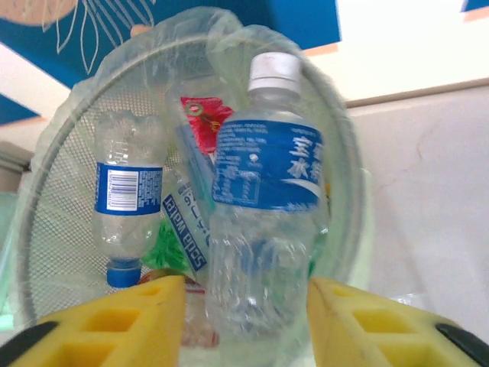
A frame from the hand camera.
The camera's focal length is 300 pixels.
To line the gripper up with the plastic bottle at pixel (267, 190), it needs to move 1.1 cm right.
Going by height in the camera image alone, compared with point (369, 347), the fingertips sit higher.
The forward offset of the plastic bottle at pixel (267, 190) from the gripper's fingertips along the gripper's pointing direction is 6.8 cm.
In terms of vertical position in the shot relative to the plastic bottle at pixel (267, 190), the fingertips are further down.
